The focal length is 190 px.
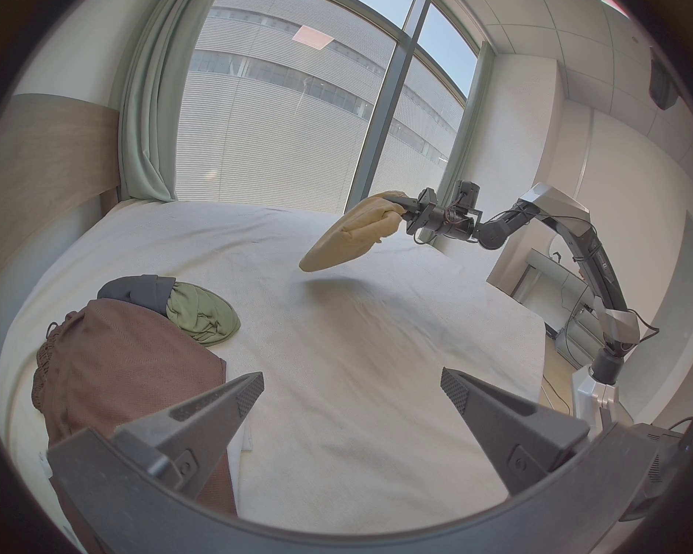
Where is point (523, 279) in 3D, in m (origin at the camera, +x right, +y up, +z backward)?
(2.072, -0.022, -1.721)

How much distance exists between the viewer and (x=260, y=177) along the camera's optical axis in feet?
3.521

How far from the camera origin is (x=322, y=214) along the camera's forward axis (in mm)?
1249

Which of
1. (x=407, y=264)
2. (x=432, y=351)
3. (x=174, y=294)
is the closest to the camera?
(x=174, y=294)

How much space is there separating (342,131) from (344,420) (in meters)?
1.578

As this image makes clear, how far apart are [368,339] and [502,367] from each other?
1.227ft

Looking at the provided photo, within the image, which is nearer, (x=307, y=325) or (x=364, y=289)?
(x=307, y=325)

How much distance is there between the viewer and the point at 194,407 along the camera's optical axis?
47 millimetres

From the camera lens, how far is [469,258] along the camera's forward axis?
1.811 m

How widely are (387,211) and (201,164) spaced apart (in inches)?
45.41

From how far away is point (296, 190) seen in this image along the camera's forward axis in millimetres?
1255

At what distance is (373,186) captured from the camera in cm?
148.4

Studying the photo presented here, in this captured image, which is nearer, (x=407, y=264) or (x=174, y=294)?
(x=174, y=294)

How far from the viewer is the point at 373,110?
1.193 m

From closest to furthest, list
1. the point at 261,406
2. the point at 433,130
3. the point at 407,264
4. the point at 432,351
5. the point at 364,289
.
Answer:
the point at 261,406
the point at 432,351
the point at 364,289
the point at 407,264
the point at 433,130

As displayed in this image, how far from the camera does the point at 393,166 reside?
1.463m

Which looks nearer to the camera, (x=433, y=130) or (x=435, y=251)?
(x=435, y=251)

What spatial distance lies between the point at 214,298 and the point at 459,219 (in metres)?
0.523

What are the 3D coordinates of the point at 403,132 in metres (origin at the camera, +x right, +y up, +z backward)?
(0.471, 1.208, -1.321)

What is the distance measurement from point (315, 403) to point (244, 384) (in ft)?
0.652

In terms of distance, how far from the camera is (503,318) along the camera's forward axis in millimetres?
623

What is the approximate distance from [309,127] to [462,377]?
1.459 m

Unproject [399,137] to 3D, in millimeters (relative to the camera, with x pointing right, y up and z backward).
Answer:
(435, 1155, -1336)
